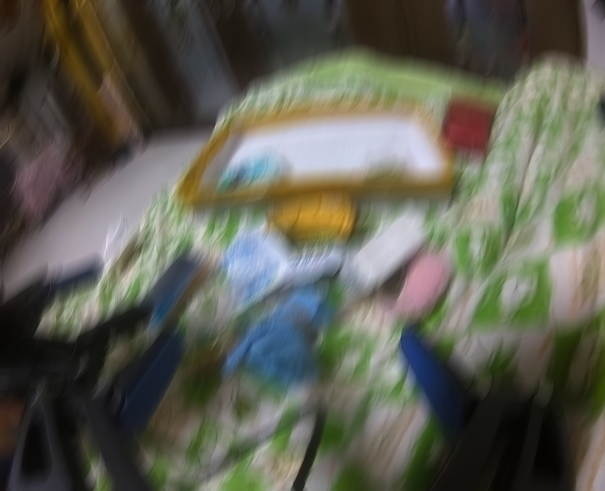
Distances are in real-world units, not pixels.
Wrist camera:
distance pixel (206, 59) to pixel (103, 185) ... 159.2 centimeters
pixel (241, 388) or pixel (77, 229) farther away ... pixel (77, 229)
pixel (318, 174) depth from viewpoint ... 30.1 centimeters
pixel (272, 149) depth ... 36.2 centimeters
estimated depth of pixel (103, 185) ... 193.3 centimeters
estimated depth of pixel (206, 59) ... 126.2 centimeters
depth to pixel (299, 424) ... 14.1 centimeters
